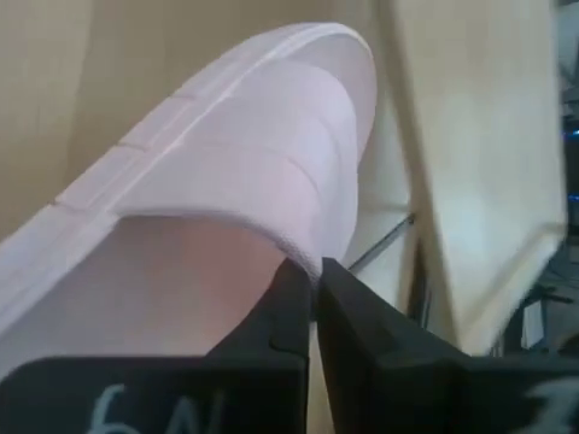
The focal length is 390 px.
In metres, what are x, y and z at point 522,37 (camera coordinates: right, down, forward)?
(0.155, -0.119, 0.263)

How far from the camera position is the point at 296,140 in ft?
0.411

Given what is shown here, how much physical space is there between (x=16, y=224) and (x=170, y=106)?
0.152 metres

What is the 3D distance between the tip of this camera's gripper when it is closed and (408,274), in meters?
0.374

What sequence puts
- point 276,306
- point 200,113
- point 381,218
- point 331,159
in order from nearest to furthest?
point 276,306 → point 200,113 → point 331,159 → point 381,218

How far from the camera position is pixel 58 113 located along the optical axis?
8.60 inches

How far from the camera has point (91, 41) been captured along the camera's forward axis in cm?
22.6

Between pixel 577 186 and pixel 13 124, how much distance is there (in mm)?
2913

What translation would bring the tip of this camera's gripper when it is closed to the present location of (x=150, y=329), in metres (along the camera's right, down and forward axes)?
(-0.058, 0.023, 0.031)

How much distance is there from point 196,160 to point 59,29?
0.576 feet

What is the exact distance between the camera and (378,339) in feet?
0.207

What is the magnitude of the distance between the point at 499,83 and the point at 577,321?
3.831 metres

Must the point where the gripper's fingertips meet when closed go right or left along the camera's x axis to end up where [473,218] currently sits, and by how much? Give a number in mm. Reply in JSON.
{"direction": "right", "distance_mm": 101}

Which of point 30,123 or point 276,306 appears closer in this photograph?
point 276,306

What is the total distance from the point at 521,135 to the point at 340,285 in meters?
0.249

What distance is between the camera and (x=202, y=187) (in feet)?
0.329

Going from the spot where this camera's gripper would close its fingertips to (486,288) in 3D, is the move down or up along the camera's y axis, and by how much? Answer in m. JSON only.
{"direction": "down", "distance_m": 0.027}

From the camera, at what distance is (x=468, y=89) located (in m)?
0.220

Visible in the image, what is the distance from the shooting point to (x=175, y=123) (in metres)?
0.113

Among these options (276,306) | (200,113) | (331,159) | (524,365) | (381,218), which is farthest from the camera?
(381,218)

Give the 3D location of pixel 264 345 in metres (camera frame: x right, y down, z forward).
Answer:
(-0.004, 0.020, 0.060)

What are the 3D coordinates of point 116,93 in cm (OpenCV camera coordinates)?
(-10.7, -7.6, 23.8)

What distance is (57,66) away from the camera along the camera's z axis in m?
0.216

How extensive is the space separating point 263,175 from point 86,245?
48 millimetres

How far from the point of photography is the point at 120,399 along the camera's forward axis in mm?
35

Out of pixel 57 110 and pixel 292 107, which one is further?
pixel 57 110

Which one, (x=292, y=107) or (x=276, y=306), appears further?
(x=292, y=107)
